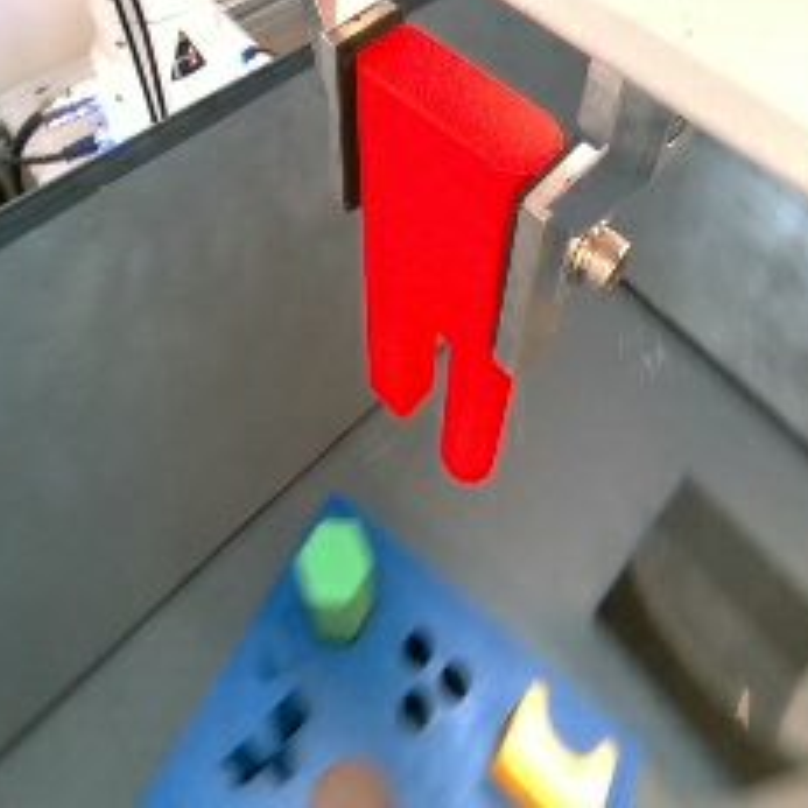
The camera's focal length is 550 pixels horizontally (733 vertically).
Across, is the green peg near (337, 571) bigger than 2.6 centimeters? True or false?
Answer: true
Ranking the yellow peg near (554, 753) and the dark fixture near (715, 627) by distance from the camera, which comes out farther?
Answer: the dark fixture
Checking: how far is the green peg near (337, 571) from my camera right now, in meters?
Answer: ~0.309 meters
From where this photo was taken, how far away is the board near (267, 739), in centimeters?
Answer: ~32.0 centimeters
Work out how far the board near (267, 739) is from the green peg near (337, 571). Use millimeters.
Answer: ~90 millimeters
